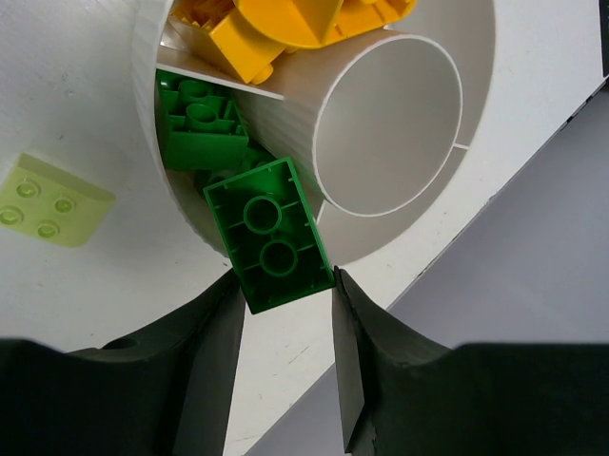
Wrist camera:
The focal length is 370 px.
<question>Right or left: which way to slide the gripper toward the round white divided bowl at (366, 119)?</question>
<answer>right</answer>
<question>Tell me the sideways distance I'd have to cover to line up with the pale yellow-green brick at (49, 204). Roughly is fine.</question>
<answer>12 centimetres to the left</answer>
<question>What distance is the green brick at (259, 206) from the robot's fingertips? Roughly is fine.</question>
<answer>about 3 centimetres</answer>
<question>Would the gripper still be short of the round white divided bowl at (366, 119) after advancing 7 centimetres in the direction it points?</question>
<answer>nope</answer>
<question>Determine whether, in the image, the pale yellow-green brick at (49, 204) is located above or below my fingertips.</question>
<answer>above</answer>
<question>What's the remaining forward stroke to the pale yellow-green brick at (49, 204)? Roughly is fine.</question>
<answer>about 4 centimetres</answer>
